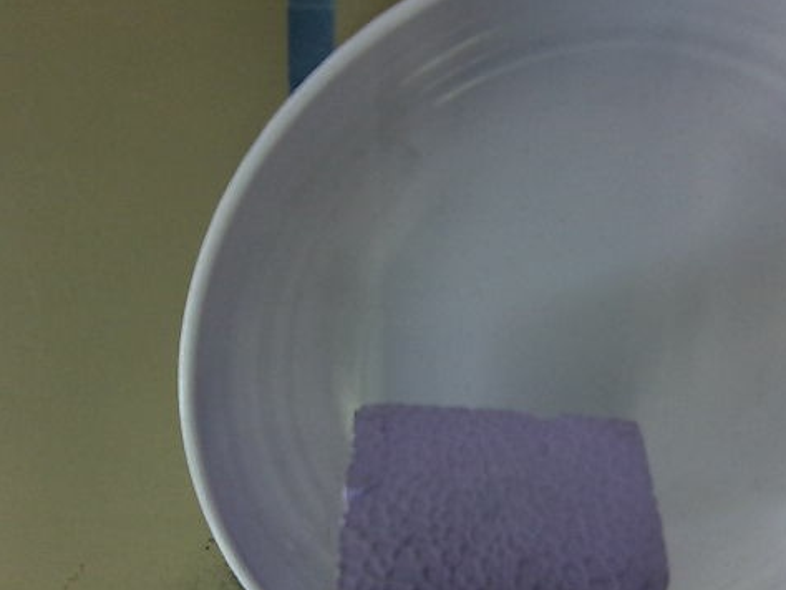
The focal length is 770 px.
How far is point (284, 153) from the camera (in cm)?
15.2
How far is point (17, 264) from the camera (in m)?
0.180
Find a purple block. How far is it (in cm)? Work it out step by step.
Location: (483, 509)
Edge pixels: (348, 509), (661, 528)
Apparent size = √((661 - 348)² + (528 - 509)²) = 314 px
Actual size ≈ 5.2 cm
Distance = focal length × actual size / apparent size = 770 × 5.2 / 314 = 12.8 cm
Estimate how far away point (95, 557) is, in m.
0.212
